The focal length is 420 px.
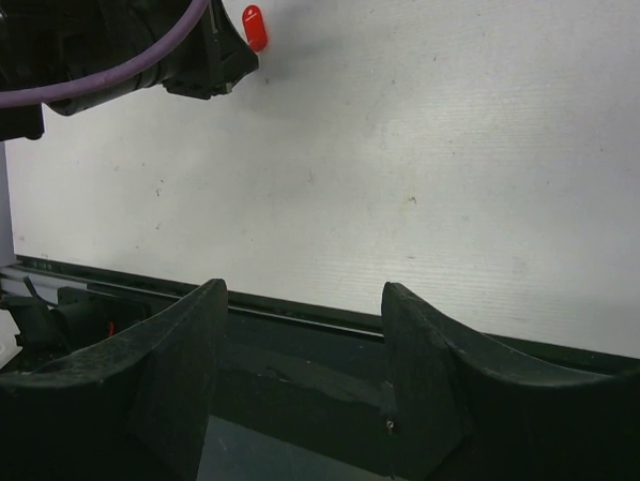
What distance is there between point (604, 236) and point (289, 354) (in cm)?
30.1

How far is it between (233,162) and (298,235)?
109 millimetres

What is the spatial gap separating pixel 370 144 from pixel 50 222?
533mm

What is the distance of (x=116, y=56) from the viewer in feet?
0.829

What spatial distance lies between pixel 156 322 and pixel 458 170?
29.3 centimetres

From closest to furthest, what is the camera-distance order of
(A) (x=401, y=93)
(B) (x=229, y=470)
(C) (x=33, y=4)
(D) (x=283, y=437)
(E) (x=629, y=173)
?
(C) (x=33, y=4), (E) (x=629, y=173), (A) (x=401, y=93), (D) (x=283, y=437), (B) (x=229, y=470)

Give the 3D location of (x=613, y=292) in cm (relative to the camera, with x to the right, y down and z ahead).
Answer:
(20.8, 3.7, 30.0)

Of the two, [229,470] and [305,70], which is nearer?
[305,70]

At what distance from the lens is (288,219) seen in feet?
1.389

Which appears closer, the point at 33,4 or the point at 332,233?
the point at 33,4

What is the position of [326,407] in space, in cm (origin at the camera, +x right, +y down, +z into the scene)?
(0.7, 17.0, 43.0)

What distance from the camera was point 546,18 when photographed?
29.6 centimetres

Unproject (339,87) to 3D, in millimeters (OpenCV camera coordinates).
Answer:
(18, -138, 379)

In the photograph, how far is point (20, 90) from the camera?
208 millimetres

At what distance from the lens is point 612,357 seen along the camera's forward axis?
0.305m

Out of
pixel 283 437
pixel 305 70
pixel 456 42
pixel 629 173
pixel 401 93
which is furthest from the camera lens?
pixel 283 437

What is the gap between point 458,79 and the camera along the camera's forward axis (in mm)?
330

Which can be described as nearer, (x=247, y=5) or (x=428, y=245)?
(x=428, y=245)

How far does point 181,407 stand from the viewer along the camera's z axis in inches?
3.77

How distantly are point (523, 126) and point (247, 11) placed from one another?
27.0cm

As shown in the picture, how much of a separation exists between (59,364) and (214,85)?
0.290m

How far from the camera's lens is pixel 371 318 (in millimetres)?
396

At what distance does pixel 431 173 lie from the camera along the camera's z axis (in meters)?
0.349
